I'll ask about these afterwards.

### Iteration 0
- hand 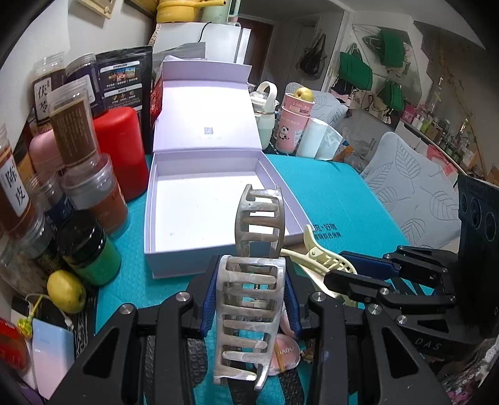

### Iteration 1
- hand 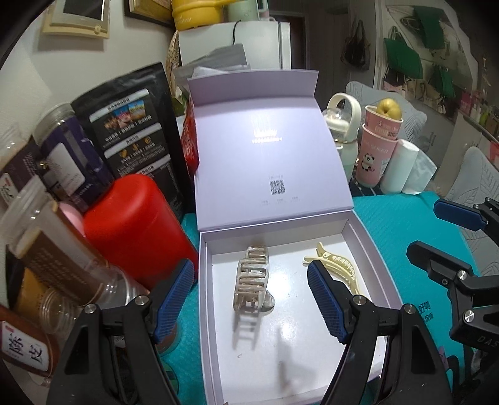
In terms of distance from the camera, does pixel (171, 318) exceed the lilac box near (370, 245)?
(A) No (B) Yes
A
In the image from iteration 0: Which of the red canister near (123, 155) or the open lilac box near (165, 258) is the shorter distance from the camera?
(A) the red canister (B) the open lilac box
B
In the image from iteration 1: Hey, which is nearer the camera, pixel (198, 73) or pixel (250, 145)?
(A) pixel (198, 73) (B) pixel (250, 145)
B
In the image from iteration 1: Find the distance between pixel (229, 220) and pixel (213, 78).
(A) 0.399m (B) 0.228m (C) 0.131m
B
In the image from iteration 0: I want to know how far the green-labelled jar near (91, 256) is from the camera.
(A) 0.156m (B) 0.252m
A
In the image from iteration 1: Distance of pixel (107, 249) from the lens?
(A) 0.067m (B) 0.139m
B
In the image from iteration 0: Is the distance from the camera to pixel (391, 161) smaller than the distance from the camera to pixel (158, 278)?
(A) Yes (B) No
B
